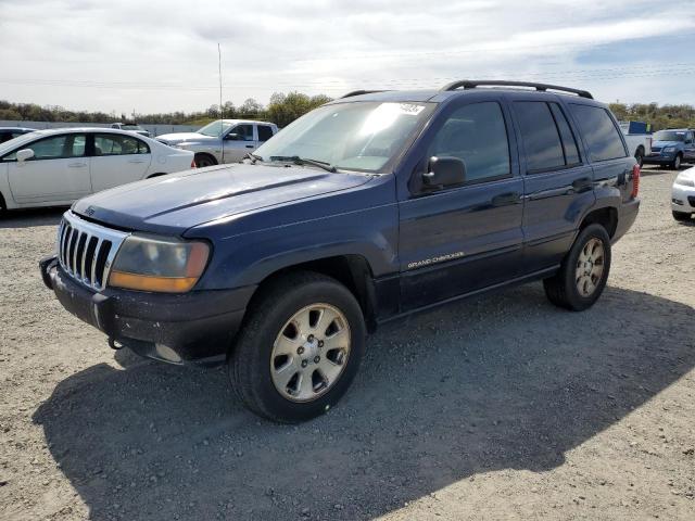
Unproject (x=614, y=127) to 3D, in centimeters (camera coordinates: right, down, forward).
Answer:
(252, -126, 549)

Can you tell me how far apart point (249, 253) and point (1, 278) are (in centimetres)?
426

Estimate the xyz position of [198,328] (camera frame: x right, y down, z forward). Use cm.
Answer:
(-71, 32, 278)

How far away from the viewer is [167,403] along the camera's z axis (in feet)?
11.3

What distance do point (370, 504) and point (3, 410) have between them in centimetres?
220

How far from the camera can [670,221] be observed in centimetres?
1004

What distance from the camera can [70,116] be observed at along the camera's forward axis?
53.6m

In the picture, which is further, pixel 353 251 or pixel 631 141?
pixel 631 141

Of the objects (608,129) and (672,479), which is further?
(608,129)

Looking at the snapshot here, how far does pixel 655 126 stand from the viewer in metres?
52.5

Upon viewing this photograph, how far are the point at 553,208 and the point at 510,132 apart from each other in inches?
29.1

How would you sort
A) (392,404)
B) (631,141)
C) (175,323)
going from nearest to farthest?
1. (175,323)
2. (392,404)
3. (631,141)

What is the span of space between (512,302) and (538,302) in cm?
25

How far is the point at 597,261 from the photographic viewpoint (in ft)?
17.2

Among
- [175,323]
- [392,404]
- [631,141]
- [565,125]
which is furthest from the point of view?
[631,141]

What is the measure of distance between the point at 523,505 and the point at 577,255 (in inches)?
112

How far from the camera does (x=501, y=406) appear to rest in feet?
11.4

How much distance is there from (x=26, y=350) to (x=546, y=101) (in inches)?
173

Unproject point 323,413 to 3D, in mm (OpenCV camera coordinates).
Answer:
(-140, 871, 3322)

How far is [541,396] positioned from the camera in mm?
3604

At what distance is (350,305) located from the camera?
3.25 meters

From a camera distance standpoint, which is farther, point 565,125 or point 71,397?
point 565,125

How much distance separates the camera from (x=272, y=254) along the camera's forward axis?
290 cm
